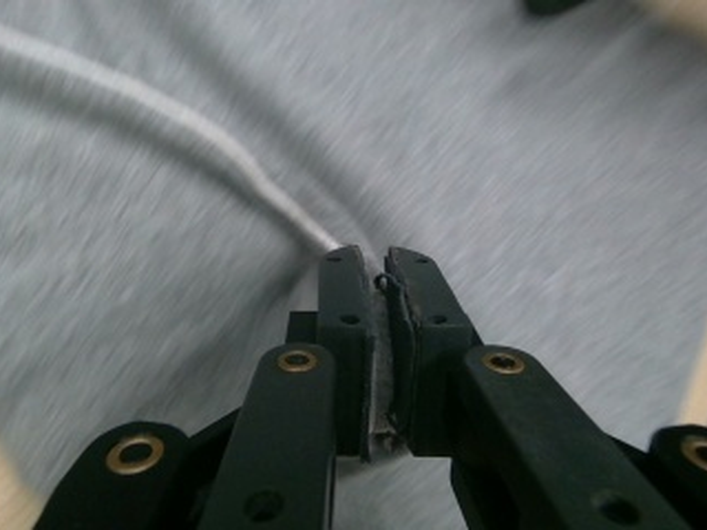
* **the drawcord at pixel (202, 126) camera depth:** 0.158 m
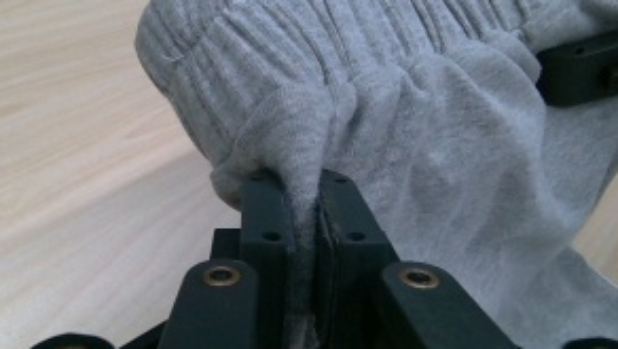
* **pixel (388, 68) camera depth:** 0.127 m
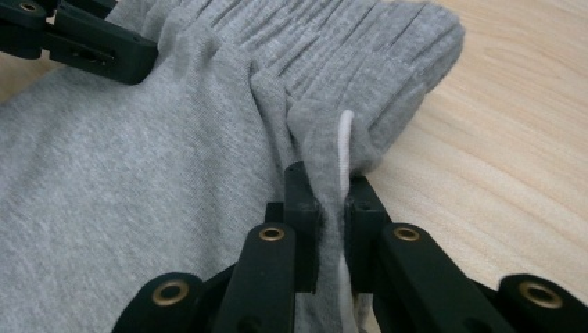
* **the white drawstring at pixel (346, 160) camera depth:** 0.088 m
